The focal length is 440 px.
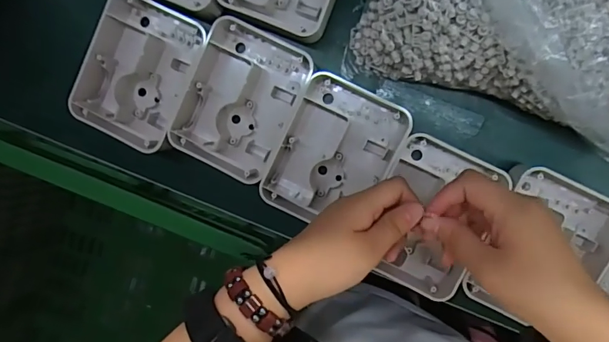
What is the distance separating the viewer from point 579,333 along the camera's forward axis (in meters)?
0.238

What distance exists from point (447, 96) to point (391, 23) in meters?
0.094

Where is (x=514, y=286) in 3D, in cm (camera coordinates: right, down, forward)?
(12.2, 6.7, 25.2)

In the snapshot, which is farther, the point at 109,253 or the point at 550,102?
the point at 109,253

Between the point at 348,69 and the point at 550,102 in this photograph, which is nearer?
the point at 550,102

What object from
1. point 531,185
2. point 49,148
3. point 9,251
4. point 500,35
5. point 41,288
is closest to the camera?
point 500,35

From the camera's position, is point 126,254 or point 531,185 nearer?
point 531,185

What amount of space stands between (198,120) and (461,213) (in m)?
0.261

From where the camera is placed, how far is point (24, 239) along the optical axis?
0.708 meters

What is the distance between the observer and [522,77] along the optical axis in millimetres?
336

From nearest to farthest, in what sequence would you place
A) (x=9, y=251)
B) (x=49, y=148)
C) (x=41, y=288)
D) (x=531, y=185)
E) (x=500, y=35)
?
1. (x=500, y=35)
2. (x=531, y=185)
3. (x=49, y=148)
4. (x=9, y=251)
5. (x=41, y=288)

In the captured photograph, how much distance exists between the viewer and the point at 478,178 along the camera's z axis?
27.2 centimetres

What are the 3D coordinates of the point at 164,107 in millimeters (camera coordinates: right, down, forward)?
(-141, -64, 439)

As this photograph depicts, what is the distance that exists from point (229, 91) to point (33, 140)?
8.33 inches

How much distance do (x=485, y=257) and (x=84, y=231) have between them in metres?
0.757

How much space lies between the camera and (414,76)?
0.385 metres

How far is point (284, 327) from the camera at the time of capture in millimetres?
284

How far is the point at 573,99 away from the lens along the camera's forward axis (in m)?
0.323

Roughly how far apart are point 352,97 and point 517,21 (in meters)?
0.153

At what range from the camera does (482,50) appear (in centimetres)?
33.4

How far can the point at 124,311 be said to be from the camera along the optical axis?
84.0 cm

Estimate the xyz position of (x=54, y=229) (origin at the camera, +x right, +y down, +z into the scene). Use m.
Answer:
(-0.447, 0.105, 0.782)

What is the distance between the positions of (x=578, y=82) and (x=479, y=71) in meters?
0.069
